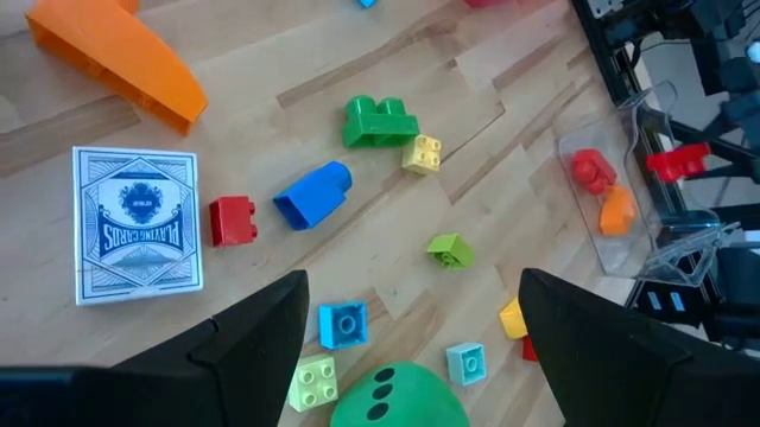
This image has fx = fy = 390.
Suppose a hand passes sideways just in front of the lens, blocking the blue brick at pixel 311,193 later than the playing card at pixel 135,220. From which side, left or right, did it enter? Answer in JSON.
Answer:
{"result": "left"}
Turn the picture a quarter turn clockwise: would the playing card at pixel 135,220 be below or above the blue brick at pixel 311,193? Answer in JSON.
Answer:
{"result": "above"}
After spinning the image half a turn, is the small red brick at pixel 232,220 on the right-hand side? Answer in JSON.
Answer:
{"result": "yes"}
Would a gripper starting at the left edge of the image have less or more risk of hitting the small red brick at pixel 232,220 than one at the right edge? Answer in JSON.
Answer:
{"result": "more"}
